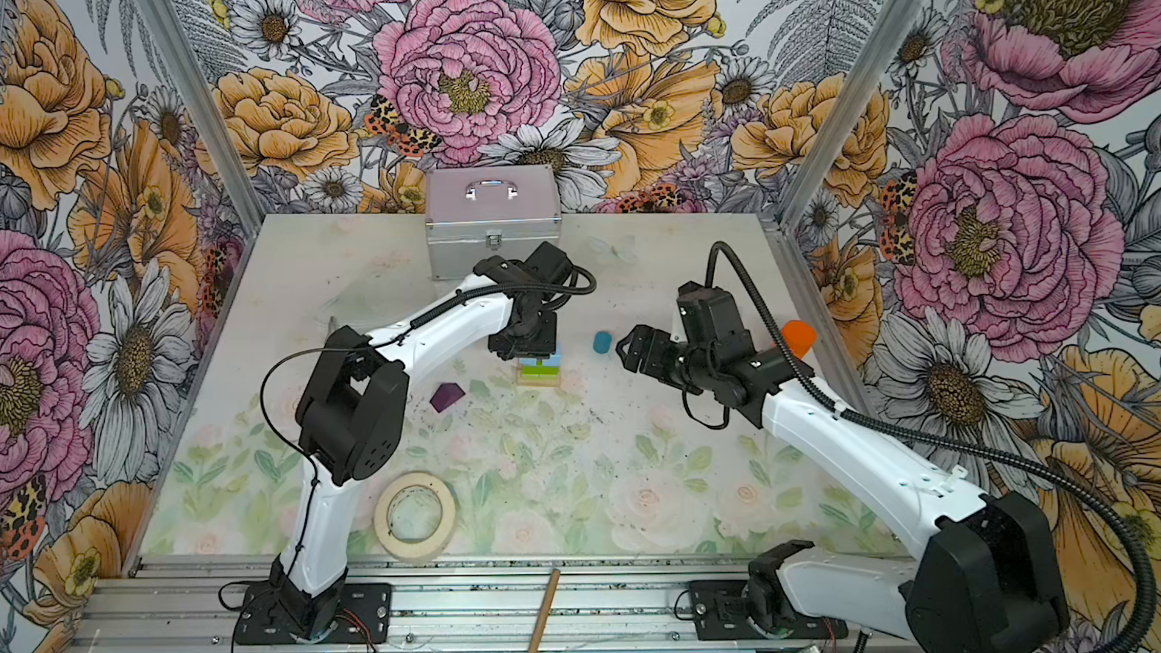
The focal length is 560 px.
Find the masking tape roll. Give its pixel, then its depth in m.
(401, 548), 0.777 m
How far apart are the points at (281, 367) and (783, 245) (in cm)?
111.0
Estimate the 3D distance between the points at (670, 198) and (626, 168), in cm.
15.1
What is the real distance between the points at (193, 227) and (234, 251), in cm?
17.3
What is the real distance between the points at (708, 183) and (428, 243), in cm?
62.9
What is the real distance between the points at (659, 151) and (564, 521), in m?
0.728
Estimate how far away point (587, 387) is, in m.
0.977
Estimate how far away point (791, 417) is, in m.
0.553
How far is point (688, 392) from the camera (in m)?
0.739
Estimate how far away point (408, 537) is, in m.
0.809
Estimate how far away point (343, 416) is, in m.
0.535
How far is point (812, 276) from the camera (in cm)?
119.7
